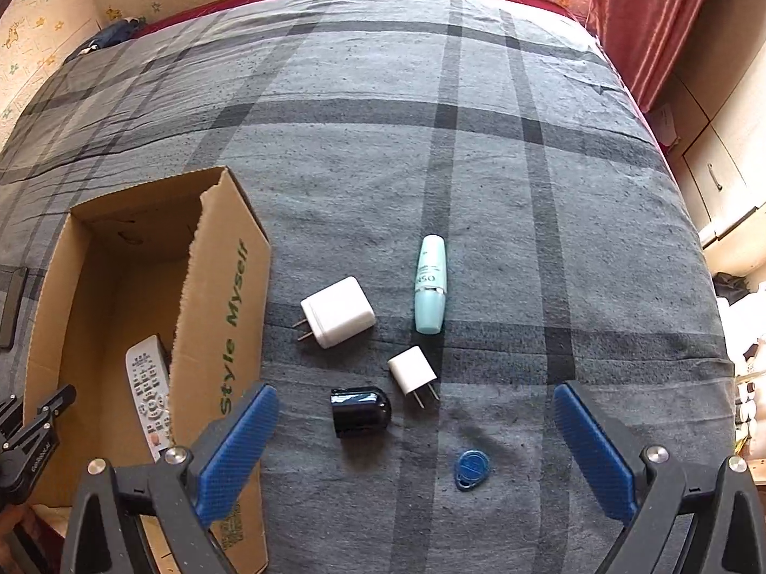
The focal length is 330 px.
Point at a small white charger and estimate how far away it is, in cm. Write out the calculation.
Location: (412, 371)
Edges: (400, 388), (432, 368)
Apparent span = √((432 - 400)² + (388 - 368)²) = 38 px
True span ≈ 2.8 cm
Depth = focal length × true span / apparent span = 330 × 2.8 / 38 = 24.3 cm
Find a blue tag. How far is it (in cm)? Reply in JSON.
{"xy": [470, 468], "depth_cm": 23.0}
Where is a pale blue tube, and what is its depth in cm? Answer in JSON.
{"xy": [431, 286], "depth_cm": 27.5}
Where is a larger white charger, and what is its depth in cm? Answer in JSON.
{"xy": [339, 312], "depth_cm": 25.9}
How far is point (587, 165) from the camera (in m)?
0.38
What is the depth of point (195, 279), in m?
0.16
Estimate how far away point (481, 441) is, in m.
0.24
